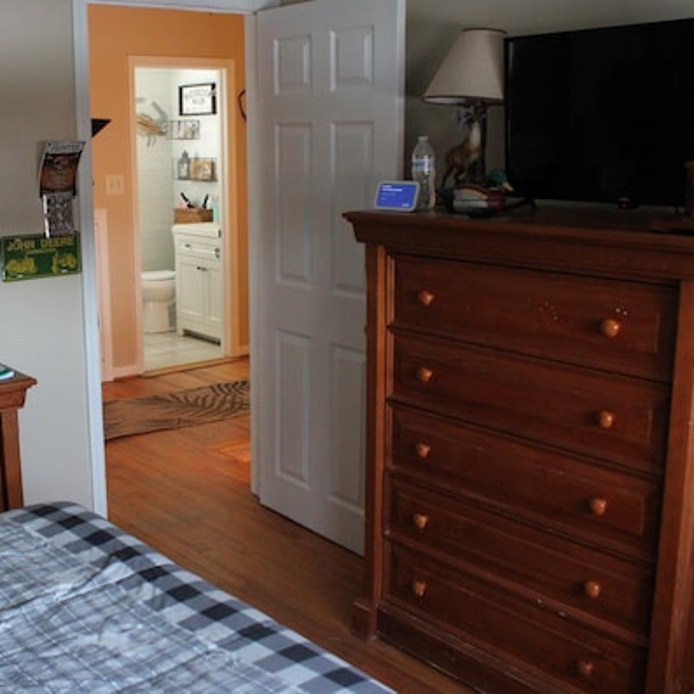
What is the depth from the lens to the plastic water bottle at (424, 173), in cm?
293.2
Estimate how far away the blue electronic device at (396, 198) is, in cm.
283.0
